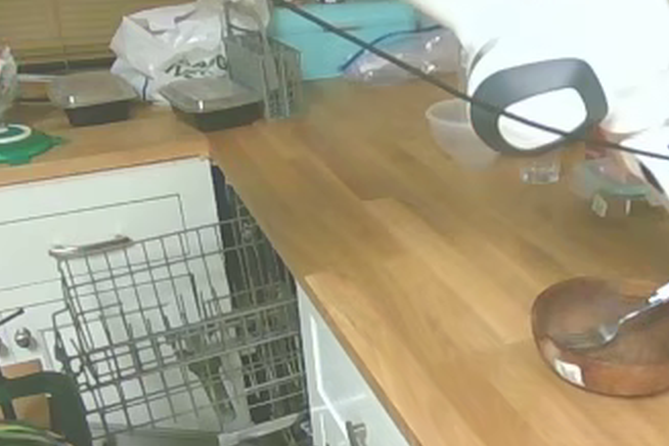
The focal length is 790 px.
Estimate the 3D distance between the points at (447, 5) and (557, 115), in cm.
15.8
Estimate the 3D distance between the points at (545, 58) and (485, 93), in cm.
5.2
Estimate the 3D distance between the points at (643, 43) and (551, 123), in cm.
8.9
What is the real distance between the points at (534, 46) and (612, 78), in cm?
6.5
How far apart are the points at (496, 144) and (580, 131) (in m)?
0.068
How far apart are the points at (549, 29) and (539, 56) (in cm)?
2.0
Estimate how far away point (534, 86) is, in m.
0.601
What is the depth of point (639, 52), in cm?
59.4
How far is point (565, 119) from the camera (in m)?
0.617
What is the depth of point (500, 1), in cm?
68.8
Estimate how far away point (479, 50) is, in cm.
66.1
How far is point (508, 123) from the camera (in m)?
0.624
